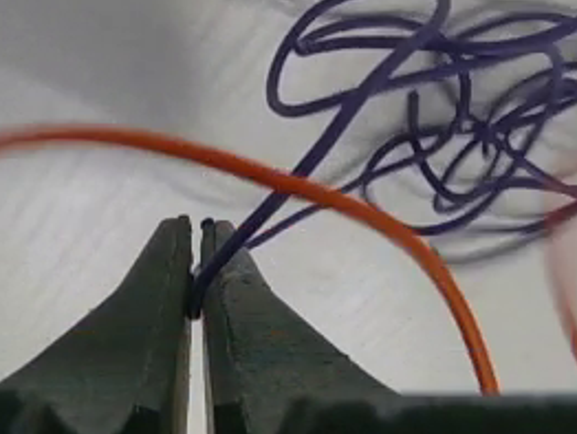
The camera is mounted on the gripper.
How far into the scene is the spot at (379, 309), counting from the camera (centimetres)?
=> 20.9
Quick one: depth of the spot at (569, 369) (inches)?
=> 9.7
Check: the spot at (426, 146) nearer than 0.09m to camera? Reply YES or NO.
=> NO
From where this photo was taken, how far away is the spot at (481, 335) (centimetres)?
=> 22.5
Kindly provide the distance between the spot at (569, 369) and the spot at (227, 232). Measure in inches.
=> 5.6
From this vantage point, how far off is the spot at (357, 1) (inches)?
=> 5.7
